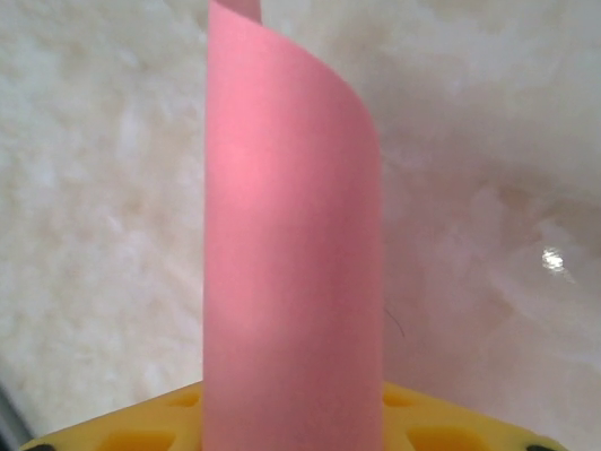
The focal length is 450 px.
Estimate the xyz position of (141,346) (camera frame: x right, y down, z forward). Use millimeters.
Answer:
(-90, 69, 249)

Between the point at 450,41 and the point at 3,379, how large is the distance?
15.06 inches

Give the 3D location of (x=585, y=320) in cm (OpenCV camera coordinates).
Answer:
(8.8, 2.9, 13.8)

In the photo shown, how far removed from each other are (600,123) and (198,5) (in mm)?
197

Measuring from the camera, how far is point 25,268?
32.5cm

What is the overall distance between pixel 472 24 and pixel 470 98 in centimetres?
2.7

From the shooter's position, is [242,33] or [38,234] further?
[38,234]

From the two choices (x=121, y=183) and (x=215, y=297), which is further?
(x=121, y=183)

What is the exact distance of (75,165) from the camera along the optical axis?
294 mm

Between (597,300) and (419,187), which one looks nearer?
(597,300)

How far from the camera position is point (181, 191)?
0.780 feet

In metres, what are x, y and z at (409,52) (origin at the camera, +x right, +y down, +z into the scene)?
(0.042, -0.067, 0.172)

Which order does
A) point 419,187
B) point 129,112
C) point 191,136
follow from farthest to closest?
point 129,112 > point 191,136 > point 419,187

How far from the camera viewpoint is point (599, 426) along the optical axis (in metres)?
0.14

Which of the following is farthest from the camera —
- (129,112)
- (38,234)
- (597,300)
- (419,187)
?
(38,234)

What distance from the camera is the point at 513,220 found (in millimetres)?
150

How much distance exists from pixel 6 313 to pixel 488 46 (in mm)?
371

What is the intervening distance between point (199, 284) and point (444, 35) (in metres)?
0.16

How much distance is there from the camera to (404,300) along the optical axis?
16.9 centimetres

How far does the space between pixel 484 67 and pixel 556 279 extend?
0.251 ft

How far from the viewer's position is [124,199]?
0.26 m

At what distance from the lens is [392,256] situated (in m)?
0.17

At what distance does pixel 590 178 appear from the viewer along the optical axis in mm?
139
